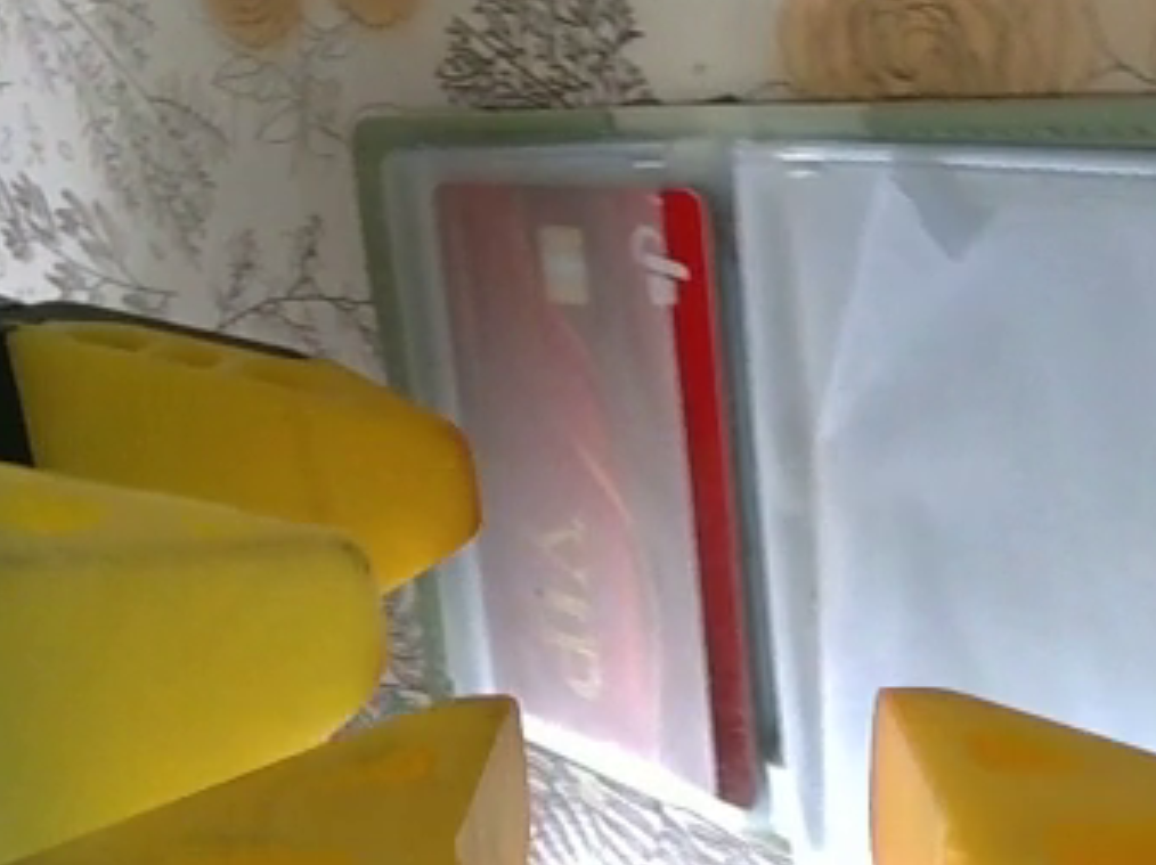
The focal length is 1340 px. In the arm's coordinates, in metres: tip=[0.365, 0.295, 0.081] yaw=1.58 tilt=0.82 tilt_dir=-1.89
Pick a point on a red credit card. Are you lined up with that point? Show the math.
Red credit card: pixel (579, 285)
Spot straight below the gripper: (1109, 513)
Gap right in the image ≈ -0.077 m
Gap up in the image ≈ 0.013 m
Image right, in the arm's axes = (cos(yaw), sin(yaw)) = (cos(1.58), sin(1.58)) = (-0.009, 1.000)
Image up, in the arm's axes = (-sin(yaw), cos(yaw)) = (-1.000, -0.009)
Move = gap right × image right + gap up × image up = -0.077 × (-0.009, 1.000) + 0.013 × (-1.000, -0.009) = (-0.012, -0.077) m
New position = tip + move = (0.365, 0.295) + (-0.012, -0.077) = (0.353, 0.218) m
Distance to move = √((-0.012)² + (-0.077)²) = 0.078 m
Lined up (within 0.02 m)? 0.078 ≥ 0.02, so no
